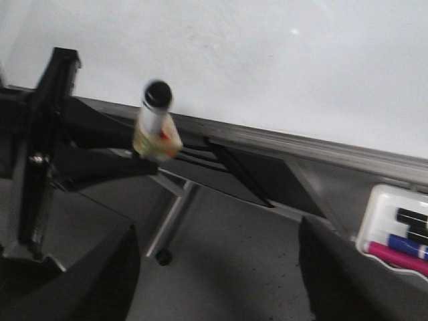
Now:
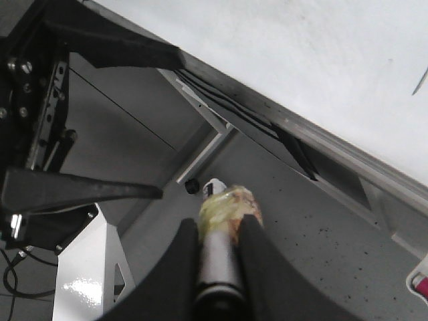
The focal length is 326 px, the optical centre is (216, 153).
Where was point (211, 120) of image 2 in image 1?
[170, 186]
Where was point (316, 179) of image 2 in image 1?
[273, 205]
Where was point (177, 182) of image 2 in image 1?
[147, 256]
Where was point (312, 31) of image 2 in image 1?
[215, 54]
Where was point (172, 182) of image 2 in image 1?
[143, 258]
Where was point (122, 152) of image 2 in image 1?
[83, 238]
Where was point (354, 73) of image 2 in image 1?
[252, 75]
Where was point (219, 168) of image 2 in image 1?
[187, 233]
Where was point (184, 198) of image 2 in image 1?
[159, 271]
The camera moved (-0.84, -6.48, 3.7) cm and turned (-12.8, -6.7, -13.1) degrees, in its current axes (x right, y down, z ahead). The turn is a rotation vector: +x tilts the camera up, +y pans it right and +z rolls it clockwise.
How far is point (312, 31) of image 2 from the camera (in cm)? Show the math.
In image 1: (215, 54)
Lens distortion: small
With the camera's turn undone = (215, 54) rotated by (12.8, 6.7, 13.1) degrees = (289, -27)
Parallax in y = -27 − 31 = -58 px
Pixels from centre = -27 − 153 = -180 px
Depth = (focal length × move down − pixels from centre × move ahead) / parallax = (326 × (-6.48) − (-180) × 3.7) / (-58) = (-2112.48 − (-666)) / (-58) = -1446.48 / (-58) = 24.9 cm
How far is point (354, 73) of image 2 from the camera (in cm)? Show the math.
In image 1: (252, 75)
Lens distortion: small
With the camera's turn undone = (252, 75) rotated by (12.8, 6.7, 13.1) degrees = (323, 6)
Parallax in y = 6 − 73 = -67 px
Pixels from centre = 6 − 153 = -147 px
Depth = (focal length × move down − pixels from centre × move ahead) / parallax = (326 × (-6.48) − (-147) × 3.7) / (-67) = (-2112.48 − (-543.9)) / (-67) = -1568.58 / (-67) = 23.4 cm
